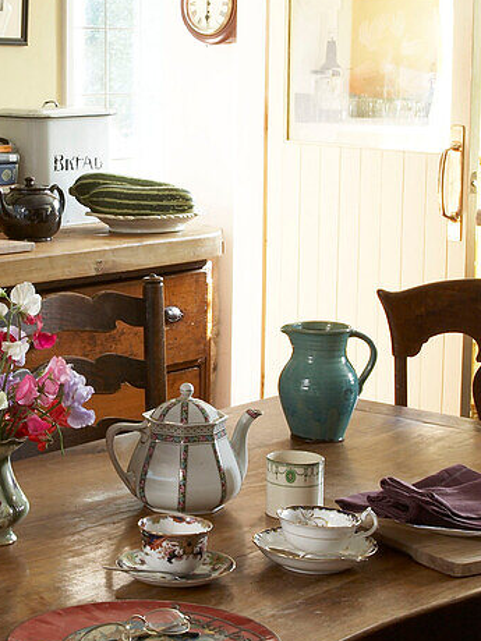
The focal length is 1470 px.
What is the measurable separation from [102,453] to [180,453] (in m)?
0.40

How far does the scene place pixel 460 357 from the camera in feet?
15.6

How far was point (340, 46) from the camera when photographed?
4.97 meters

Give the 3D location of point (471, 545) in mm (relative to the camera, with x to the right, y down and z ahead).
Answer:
(269, 262, 1722)

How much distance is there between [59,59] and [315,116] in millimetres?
1038

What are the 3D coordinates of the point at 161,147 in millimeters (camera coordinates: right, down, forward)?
(-315, -683, 5821)

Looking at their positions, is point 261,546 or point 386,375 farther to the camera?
point 386,375

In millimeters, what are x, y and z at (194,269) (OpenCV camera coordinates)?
(-128, -140, 4071)

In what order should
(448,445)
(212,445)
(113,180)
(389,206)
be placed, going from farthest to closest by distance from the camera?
1. (389,206)
2. (113,180)
3. (448,445)
4. (212,445)

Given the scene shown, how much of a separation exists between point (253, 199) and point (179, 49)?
26.9 inches

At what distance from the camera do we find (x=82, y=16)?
5752 millimetres

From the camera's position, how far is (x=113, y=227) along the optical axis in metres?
3.97

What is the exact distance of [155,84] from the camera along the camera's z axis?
598 cm

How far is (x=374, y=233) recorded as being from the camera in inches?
193

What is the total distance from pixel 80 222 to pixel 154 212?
33 cm

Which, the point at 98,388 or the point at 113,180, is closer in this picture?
the point at 98,388

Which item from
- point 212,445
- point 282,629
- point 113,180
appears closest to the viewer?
point 282,629

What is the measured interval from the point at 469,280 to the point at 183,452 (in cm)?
97

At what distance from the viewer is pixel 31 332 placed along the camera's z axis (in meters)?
1.70

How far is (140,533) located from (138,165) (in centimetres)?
430

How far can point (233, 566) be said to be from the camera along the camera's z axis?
164cm

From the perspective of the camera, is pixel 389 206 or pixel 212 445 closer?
pixel 212 445

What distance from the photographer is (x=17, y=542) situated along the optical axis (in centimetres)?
174
